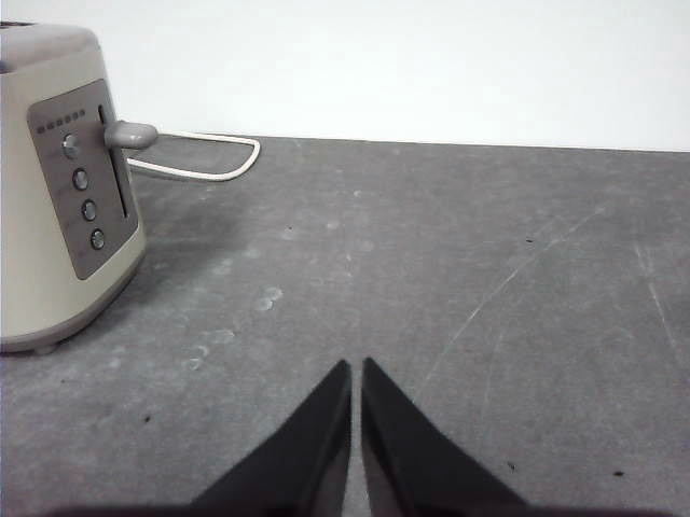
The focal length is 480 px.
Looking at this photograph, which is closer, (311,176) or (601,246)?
(601,246)

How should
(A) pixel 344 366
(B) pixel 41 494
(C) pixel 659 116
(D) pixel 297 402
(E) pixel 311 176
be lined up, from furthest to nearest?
(C) pixel 659 116
(E) pixel 311 176
(D) pixel 297 402
(B) pixel 41 494
(A) pixel 344 366

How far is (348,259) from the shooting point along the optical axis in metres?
0.428

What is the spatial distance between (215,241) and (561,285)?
305 mm

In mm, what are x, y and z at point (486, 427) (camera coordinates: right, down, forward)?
(74, 95, 273)

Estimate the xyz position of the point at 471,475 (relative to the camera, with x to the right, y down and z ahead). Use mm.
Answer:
(17, 32, 72)

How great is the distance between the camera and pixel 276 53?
2.147 ft

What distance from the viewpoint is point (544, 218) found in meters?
0.504

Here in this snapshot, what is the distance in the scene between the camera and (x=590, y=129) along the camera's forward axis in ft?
2.234

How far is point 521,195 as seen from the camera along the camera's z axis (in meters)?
0.554

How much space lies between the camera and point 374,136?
2.317ft

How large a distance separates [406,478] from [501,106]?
0.676 meters

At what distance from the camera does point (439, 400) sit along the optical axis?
28.9 cm

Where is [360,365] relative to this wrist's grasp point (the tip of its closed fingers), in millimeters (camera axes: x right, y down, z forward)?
(4, 41, 190)

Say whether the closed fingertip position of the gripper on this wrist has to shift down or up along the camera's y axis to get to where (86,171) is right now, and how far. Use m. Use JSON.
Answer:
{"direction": "up", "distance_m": 0.083}

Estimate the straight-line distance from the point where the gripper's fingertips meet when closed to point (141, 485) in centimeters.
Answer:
17.5

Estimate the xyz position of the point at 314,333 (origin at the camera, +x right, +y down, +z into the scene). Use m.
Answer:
(-0.028, 0.054, 0.340)

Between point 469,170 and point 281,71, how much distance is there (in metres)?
0.288

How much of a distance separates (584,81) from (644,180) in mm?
155

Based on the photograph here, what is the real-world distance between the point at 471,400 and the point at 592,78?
1.767 ft

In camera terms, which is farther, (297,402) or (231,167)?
(231,167)

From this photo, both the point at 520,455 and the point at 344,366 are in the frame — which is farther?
the point at 520,455

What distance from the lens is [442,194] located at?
55.4 centimetres

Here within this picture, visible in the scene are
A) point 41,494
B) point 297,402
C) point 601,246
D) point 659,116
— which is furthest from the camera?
point 659,116

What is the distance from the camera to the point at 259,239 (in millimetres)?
455

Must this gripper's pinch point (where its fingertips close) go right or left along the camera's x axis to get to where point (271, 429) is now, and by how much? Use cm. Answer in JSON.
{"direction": "left", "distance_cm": 4.6}

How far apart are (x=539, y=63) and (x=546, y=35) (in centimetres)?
3.4
